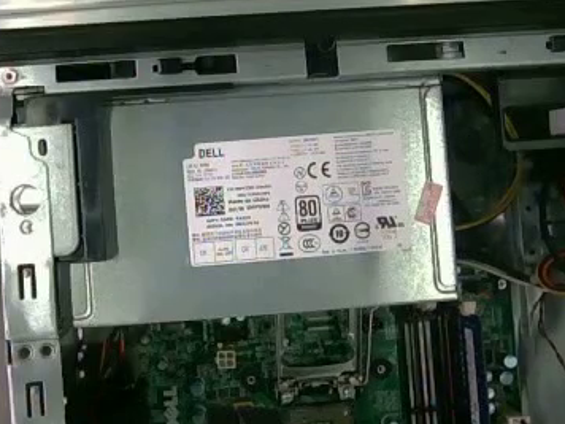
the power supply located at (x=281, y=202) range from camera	22 cm.
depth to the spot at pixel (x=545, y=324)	40 cm.
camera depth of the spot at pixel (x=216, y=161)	22 cm.
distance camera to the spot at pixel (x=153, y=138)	21 cm.
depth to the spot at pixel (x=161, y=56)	21 cm.
